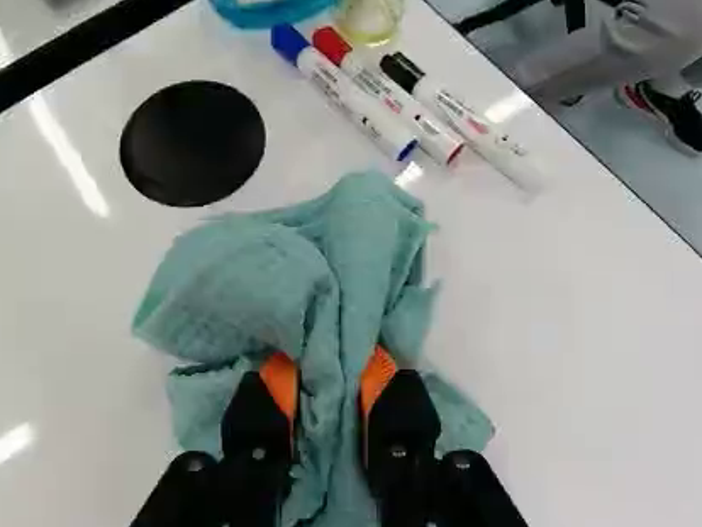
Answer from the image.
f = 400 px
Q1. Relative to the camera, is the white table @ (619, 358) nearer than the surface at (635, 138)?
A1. yes

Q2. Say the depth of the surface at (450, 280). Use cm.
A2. 23.1 centimeters

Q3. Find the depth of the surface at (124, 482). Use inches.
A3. 7.4 inches

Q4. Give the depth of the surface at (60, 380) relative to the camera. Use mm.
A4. 203 millimeters

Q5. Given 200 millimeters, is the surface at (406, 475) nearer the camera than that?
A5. yes

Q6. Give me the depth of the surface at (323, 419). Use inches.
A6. 4.7 inches

